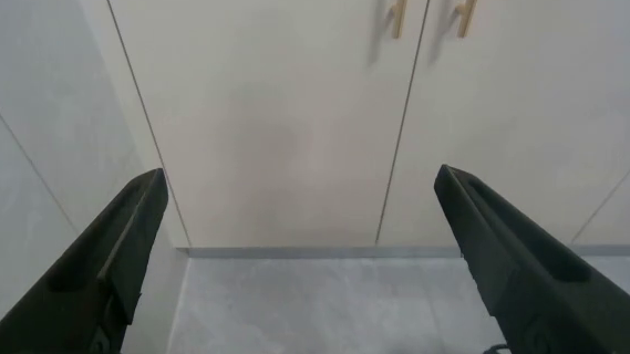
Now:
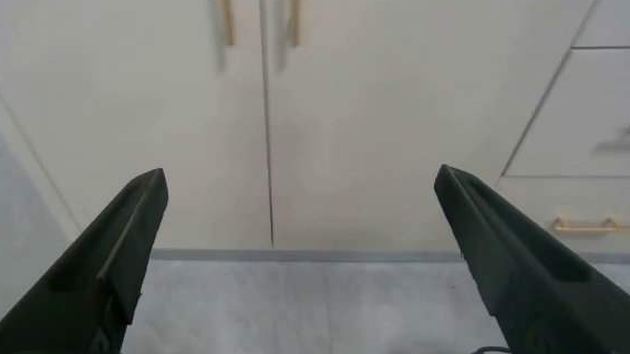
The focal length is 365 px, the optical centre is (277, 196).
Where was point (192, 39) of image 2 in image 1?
[351, 33]
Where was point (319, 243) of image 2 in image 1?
[425, 238]
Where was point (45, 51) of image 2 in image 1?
[197, 50]
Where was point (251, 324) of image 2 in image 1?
[356, 321]
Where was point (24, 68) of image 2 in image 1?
[171, 67]
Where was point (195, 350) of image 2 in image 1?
[304, 348]
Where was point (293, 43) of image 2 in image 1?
[462, 35]
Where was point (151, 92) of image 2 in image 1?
[295, 88]
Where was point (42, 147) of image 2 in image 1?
[168, 148]
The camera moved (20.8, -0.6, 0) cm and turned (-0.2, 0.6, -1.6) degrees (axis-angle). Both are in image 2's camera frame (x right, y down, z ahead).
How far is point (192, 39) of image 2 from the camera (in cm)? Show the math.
Same point in image 1: (351, 33)
Lens distortion: small
Corrected for the turn = (351, 33) rotated by (0.2, -0.6, 1.6) degrees = (352, 34)
Parallax in x = 352 - 192 = 160 px
Pixels from centre = 352 - 277 = 75 px
Depth = (focal length * move right - pixels from centre * move ahead) / parallax = (365 * 20.8 - 75 * 0) / 160 = (7592 - 0) / 160 = 7592 / 160 = 47.5 cm
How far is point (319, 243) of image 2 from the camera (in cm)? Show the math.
Same point in image 1: (425, 238)
Lens distortion: small
Corrected for the turn = (425, 238) rotated by (0.2, -0.6, 1.6) degrees = (419, 241)
Parallax in x = 419 - 319 = 100 px
Pixels from centre = 419 - 277 = 142 px
Depth = (focal length * move right - pixels from centre * move ahead) / parallax = (365 * 20.8 - 142 * 0) / 100 = (7592 - 0) / 100 = 7592 / 100 = 75.9 cm
